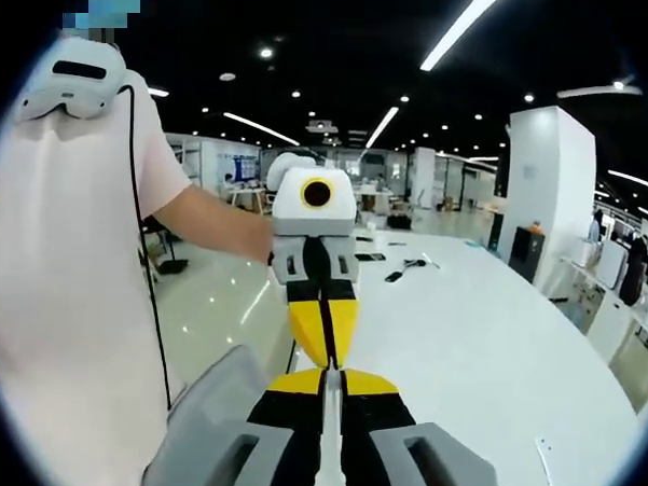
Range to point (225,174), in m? It's about 5.663 m away.
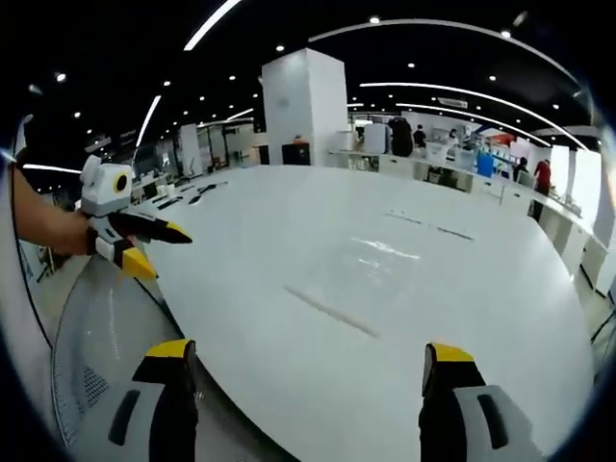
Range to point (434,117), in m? It's about 4.692 m away.
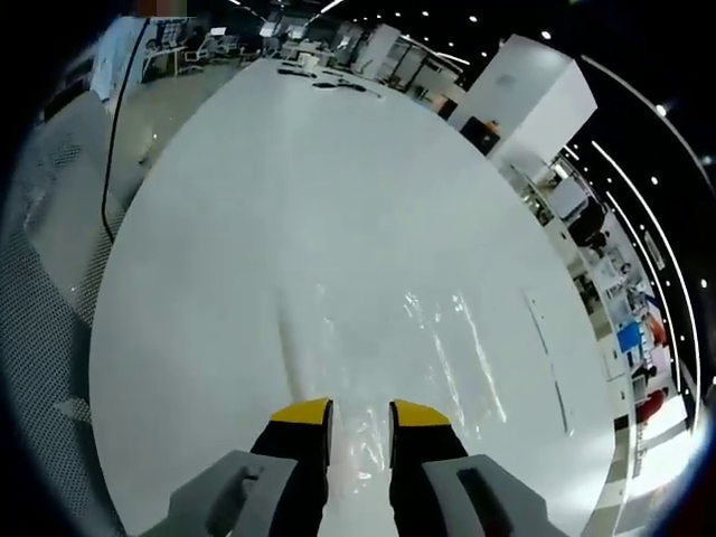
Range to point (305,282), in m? It's about 0.195 m away.
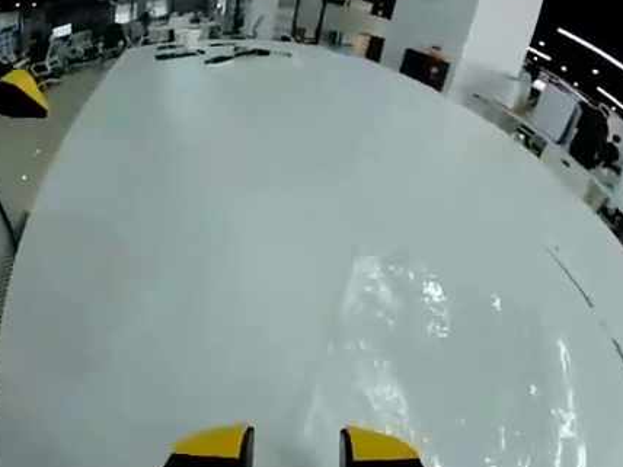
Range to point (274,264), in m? It's about 0.209 m away.
